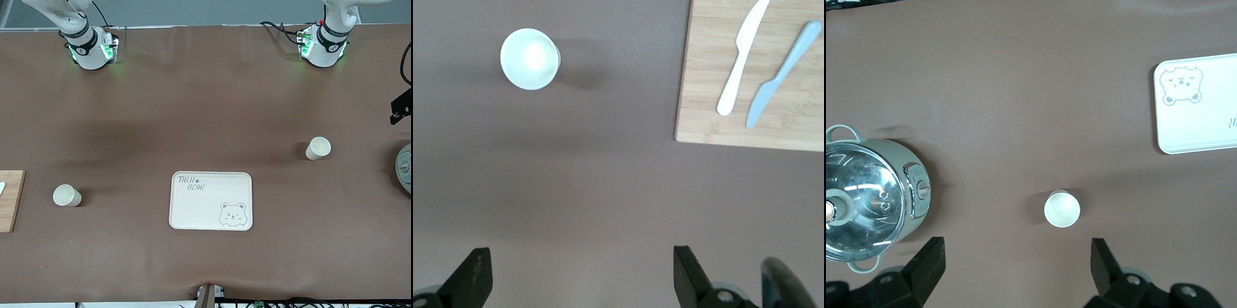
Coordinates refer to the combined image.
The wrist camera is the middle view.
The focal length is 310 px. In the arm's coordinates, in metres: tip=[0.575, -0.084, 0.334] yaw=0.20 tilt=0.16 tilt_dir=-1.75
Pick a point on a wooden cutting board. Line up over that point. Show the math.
Wooden cutting board: pixel (767, 66)
Where the gripper would land: (606, 119)
Gap right in the image ~ 0.236 m
Gap up in the image ~ 0.084 m
Image right, in the arm's axes = (cos(yaw), sin(yaw)) = (cos(0.20), sin(0.20)) = (0.980, 0.199)
Image up, in the arm's axes = (-sin(yaw), cos(yaw)) = (-0.199, 0.980)
Move = gap right * image right + gap up * image up = 0.236 * (0.980, 0.199) + 0.084 * (-0.199, 0.980) = (0.215, 0.129) m
New position = tip + move = (0.575, -0.084) + (0.215, 0.129) = (0.790, 0.045) m
Distance to move = sqrt(0.215**2 + 0.129**2) = 0.251 m
Lined up before the move (within 0.02 m)? 0.251 >= 0.02, so no
